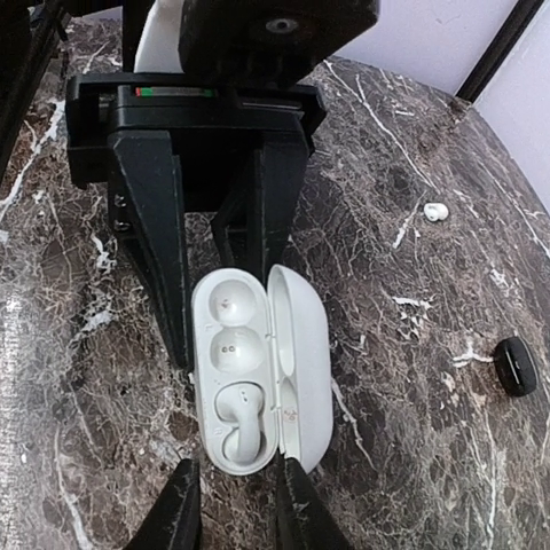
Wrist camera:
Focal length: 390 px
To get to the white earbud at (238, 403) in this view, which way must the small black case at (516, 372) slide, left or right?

left

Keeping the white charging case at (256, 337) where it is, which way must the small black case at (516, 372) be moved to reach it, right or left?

left

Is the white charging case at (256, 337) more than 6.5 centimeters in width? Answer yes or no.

no

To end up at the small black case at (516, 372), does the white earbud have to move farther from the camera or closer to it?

farther

